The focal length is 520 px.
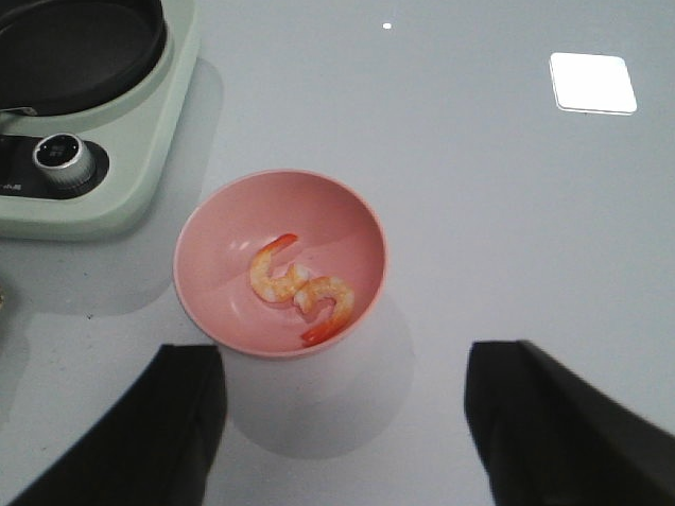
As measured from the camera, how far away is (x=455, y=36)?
526 millimetres

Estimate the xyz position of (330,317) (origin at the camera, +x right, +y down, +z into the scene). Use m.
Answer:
(-0.005, 0.044, 0.358)

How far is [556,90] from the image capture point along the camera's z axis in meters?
0.493

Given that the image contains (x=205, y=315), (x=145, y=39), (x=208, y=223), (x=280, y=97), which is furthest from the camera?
(x=280, y=97)

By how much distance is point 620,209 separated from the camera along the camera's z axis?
426mm

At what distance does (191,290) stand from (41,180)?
0.427 ft

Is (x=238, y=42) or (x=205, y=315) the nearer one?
(x=205, y=315)

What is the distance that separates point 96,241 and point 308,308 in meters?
0.175

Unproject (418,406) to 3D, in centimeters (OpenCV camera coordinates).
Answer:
(5.3, 10.1, 34.6)

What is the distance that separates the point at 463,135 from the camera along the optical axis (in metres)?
0.462

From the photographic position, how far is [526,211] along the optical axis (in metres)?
0.423

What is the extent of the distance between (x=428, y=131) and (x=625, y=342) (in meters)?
0.228

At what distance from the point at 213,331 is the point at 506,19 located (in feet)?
1.454

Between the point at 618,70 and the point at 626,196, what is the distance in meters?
0.154

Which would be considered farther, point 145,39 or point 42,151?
point 145,39

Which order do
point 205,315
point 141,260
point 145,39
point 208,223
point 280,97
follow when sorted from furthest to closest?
point 280,97
point 145,39
point 141,260
point 208,223
point 205,315

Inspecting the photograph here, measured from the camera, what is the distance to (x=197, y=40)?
0.453m

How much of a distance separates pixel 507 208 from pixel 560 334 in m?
0.109

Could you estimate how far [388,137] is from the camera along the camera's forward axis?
1.506ft

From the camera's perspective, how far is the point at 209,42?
0.512 metres

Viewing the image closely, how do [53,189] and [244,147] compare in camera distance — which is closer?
[53,189]

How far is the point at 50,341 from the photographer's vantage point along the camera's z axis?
36.2 cm

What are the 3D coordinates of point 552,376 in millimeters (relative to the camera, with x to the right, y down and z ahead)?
(38, 22, 94)
